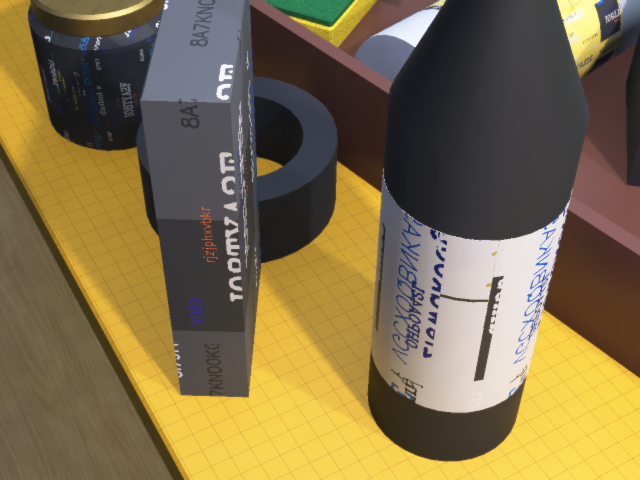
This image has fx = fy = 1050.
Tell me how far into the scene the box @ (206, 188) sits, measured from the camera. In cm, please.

42.8

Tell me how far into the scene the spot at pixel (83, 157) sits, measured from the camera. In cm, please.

65.8

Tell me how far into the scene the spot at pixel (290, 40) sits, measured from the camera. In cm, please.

63.3

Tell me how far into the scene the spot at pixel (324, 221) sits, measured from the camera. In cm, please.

61.1

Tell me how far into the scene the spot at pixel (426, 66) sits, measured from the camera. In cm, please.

37.5

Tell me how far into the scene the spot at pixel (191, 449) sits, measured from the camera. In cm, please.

50.6

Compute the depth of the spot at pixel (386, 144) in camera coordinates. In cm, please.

40.9

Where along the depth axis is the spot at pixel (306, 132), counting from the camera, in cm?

60.2

